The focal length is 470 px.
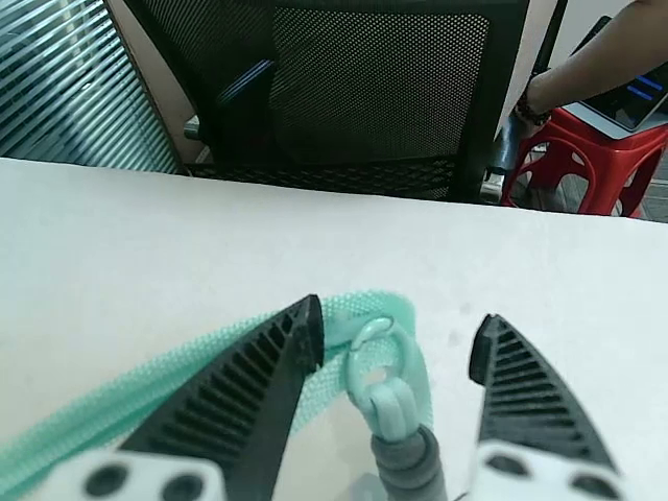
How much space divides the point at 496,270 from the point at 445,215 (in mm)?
49

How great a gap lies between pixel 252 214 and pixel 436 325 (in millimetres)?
142

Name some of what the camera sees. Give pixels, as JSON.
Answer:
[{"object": "red stool", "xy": [585, 146]}, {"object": "zipper band", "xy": [161, 380]}, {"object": "black mesh chair", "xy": [365, 85]}]

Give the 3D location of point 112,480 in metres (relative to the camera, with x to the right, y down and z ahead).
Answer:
(-0.035, 0.038, 0.076)

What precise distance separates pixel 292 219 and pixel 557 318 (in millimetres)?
175

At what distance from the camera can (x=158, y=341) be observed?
0.928 feet

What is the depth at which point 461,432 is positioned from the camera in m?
0.254

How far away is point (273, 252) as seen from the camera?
310 mm

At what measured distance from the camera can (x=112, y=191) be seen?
1.104 ft

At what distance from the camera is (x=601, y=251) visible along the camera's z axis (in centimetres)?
30.1

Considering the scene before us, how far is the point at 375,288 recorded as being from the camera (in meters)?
0.294

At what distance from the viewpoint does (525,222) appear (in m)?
0.313

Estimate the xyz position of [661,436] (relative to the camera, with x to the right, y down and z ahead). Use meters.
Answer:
(0.175, 0.102, 0.248)

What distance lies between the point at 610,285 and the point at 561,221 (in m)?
0.049

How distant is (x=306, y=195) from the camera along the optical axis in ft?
1.084
